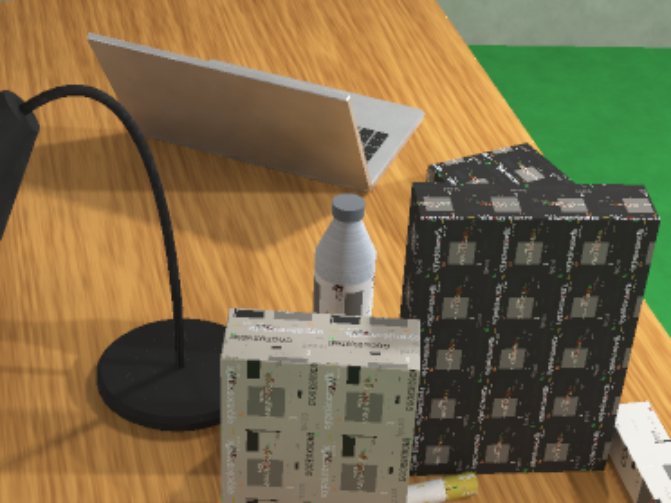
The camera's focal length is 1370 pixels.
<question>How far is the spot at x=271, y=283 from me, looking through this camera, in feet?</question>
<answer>about 4.8 ft</answer>
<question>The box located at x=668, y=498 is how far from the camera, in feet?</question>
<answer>about 3.8 ft</answer>
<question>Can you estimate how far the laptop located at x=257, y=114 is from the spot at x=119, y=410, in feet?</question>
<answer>about 1.4 ft</answer>
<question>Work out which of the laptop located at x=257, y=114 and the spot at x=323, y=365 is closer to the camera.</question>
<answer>the spot at x=323, y=365</answer>
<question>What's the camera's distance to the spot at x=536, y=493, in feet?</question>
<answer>about 4.0 ft</answer>
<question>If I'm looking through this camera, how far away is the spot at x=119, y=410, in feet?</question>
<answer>about 4.2 ft</answer>
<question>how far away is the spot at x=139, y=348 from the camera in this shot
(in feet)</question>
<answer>about 4.4 ft</answer>
